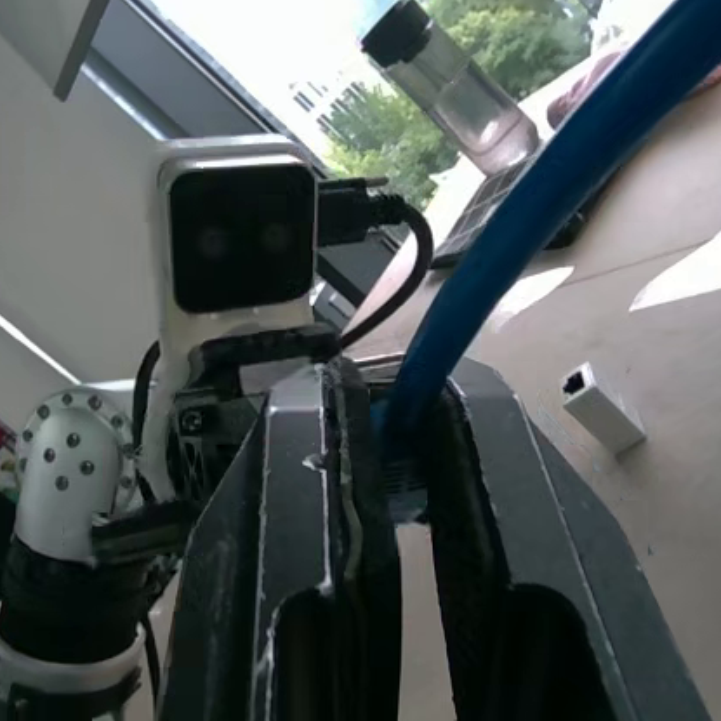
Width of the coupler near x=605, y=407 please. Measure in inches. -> 0.8
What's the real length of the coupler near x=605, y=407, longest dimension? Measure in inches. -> 1.7
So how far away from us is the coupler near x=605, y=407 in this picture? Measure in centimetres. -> 30.0
